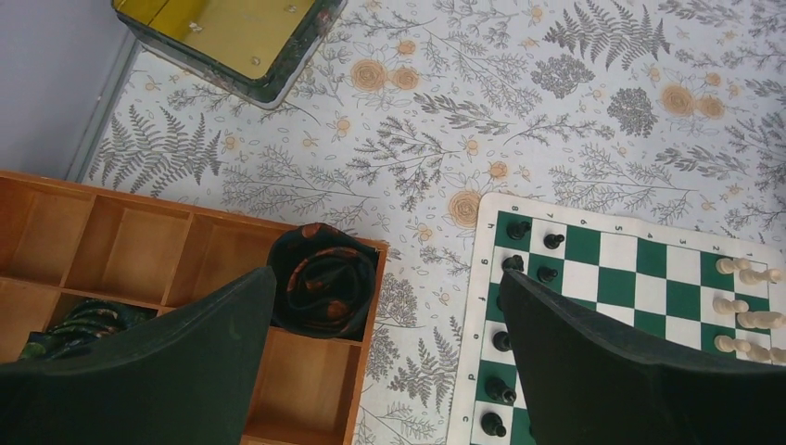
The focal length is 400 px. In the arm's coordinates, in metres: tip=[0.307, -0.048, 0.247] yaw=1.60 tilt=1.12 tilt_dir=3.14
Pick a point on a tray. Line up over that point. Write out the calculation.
Tray: pixel (111, 241)
Going straight down, the gripper lands at: (374, 304)
Error right in the picture ≈ -0.246 m
Error up in the picture ≈ 0.058 m
Picture right, in the arm's axes = (cos(yaw), sin(yaw)) = (cos(1.60), sin(1.60)) = (-0.029, 1.000)
Picture up, in the arm's axes = (-sin(yaw), cos(yaw)) = (-1.000, -0.029)
Move = error right × picture right + error up × picture up = -0.246 × (-0.029, 1.000) + 0.058 × (-1.000, -0.029) = (-0.051, -0.248) m
New position = tip + move = (0.307, -0.048) + (-0.051, -0.248) = (0.256, -0.296) m
Distance to move = √((-0.051)² + (-0.248)²) = 0.253 m
Already lined up (within 0.02 m)? 0.253 ≥ 0.02, so no
